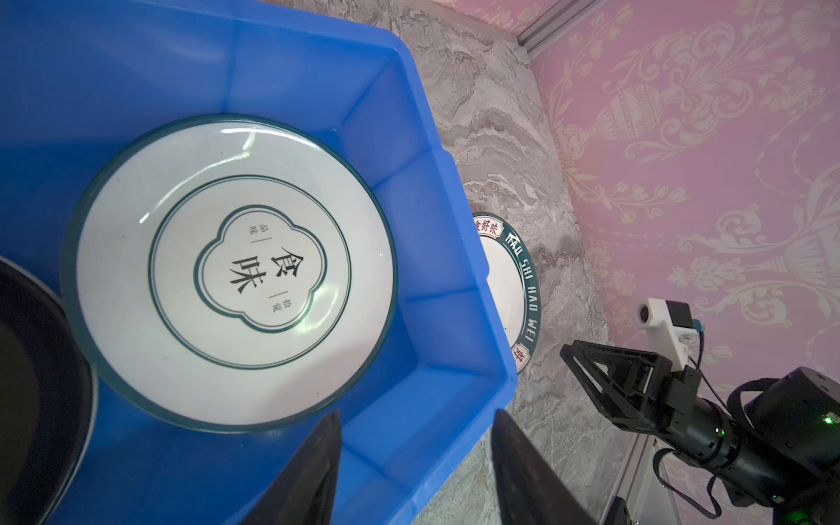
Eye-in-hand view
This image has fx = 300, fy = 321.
the ringed white plate located at x=229, y=273 lateral side vs the fingertips ... left
the ringed white plate located at x=229, y=273 axial distance ahead of gripper ... 9.6 cm
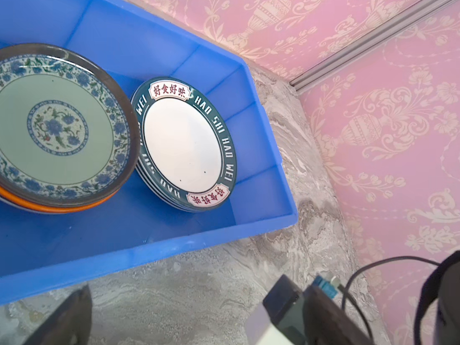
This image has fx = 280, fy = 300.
the orange plate located at x=59, y=208 lateral side vs the fingertips ... left
the lettered white plate located at x=183, y=143 axial distance ahead of gripper ... 28.9 cm
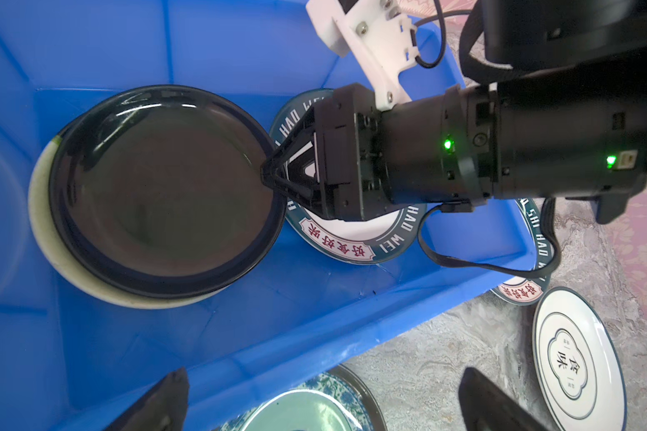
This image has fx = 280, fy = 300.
the single plate located at x=353, y=240 lateral side vs the fingertips ... right
the single plate located at x=353, y=240 axial distance ahead of gripper ... 17.1 cm
